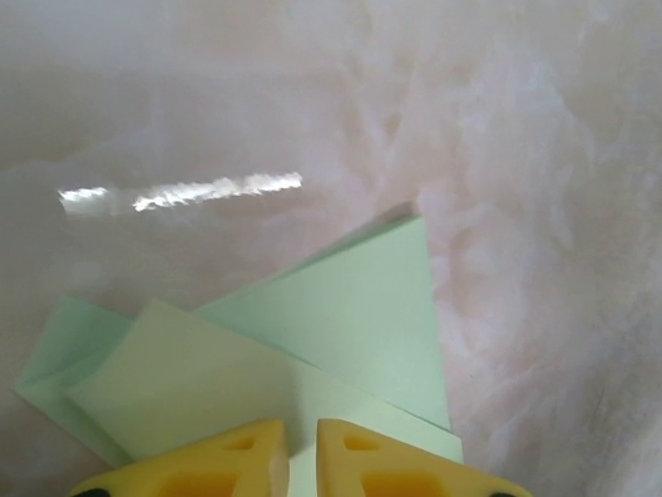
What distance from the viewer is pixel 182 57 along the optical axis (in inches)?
2.84

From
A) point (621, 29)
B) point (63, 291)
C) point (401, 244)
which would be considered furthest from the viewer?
point (621, 29)

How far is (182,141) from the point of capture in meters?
0.074

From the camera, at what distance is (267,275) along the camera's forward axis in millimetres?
87

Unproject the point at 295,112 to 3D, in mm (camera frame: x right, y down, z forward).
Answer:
(-6, -23, 86)

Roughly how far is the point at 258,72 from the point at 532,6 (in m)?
0.080

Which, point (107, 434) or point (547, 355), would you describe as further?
point (547, 355)

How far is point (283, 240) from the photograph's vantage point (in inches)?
3.48

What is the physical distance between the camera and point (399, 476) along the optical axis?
70mm

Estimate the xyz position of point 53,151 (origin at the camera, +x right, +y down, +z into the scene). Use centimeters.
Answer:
(-3.7, -1.3, 6.3)

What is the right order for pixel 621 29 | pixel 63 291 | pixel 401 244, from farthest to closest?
pixel 621 29 → pixel 401 244 → pixel 63 291

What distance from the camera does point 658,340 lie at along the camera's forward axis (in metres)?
0.216

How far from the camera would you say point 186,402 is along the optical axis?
0.082 m

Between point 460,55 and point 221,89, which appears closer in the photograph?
point 221,89

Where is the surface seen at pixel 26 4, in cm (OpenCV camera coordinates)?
(-3.8, -3.0, 5.9)

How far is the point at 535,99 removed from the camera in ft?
0.429

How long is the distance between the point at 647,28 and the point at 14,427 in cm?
19.9

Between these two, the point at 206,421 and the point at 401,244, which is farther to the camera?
the point at 401,244

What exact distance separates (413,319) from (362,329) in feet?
0.050

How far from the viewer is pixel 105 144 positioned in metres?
0.067

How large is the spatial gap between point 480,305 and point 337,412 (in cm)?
4.9

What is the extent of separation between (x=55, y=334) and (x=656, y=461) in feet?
0.906
